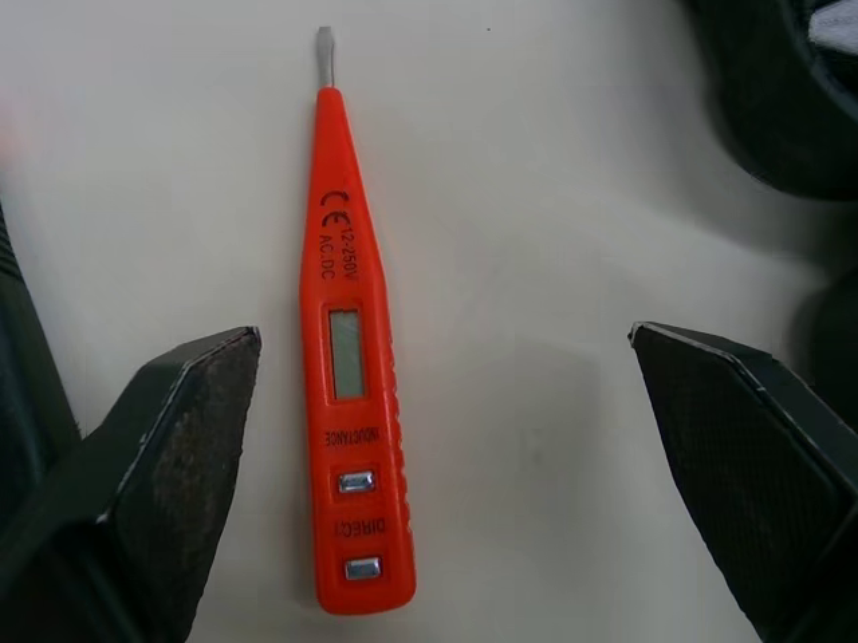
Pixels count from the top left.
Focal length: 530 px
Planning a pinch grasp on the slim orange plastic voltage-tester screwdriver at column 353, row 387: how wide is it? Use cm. It measures about 1.7 cm.
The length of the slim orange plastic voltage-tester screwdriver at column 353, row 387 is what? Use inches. I'd say 4.2 in.
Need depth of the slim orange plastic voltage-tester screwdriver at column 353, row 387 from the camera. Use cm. Maybe 10.0 cm.
